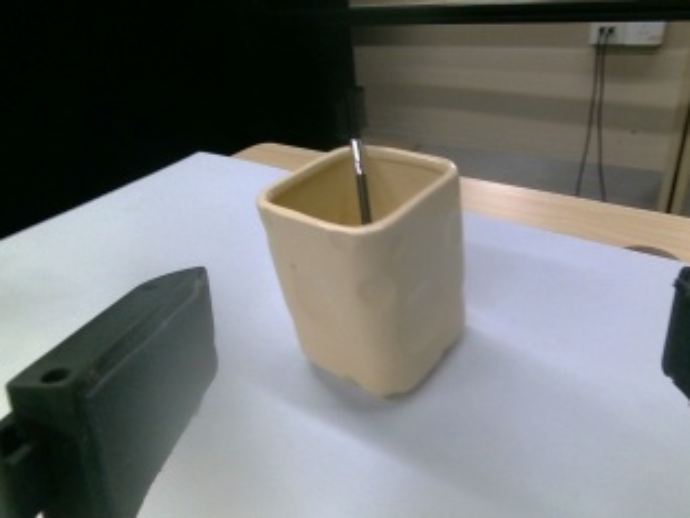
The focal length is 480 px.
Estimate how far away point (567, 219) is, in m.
0.427
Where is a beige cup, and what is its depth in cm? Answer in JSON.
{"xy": [369, 276], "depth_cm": 20.6}
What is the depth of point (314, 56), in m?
1.268
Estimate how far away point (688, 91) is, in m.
1.210
